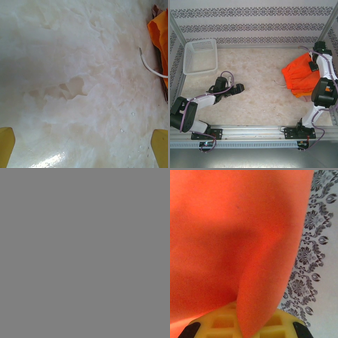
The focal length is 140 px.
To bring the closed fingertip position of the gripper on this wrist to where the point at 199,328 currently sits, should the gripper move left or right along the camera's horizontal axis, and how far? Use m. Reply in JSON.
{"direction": "left", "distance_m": 0.017}

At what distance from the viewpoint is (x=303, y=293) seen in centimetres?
24.3

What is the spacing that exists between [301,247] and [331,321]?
119 millimetres

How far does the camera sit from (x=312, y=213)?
0.740 feet

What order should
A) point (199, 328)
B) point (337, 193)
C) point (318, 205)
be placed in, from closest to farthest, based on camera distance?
point (199, 328)
point (337, 193)
point (318, 205)

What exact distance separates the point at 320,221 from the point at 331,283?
9.3 centimetres

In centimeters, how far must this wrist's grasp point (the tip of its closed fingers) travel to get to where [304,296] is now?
18.0

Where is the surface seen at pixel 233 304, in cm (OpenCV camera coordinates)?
(-1.3, 3.1, 8.2)

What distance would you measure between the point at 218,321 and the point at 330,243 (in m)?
0.19

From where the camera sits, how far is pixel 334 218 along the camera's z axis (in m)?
0.20

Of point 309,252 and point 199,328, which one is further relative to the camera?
point 309,252

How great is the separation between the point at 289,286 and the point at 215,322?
0.22 metres

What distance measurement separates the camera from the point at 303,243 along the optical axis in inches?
9.54

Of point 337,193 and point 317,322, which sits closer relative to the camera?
point 337,193

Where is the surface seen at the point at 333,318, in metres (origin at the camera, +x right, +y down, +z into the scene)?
(0.112, 0.092, 0.200)

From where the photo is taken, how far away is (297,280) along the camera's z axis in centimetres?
25.4

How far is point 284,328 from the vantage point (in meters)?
0.06

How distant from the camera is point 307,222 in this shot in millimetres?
235

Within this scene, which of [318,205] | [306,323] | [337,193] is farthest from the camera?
[306,323]

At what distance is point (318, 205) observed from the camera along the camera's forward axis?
218mm

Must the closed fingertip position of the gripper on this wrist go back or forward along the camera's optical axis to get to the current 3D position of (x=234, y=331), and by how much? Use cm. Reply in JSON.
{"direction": "back", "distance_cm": 3.6}

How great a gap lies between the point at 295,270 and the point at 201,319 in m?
0.22

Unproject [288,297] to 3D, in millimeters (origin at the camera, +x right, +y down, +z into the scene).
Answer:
(67, 84, 271)

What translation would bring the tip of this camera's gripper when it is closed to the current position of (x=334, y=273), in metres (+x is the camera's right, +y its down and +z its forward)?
(0.119, -0.010, 0.106)

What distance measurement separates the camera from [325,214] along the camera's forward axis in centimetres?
20.8

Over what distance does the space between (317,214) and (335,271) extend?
0.09m
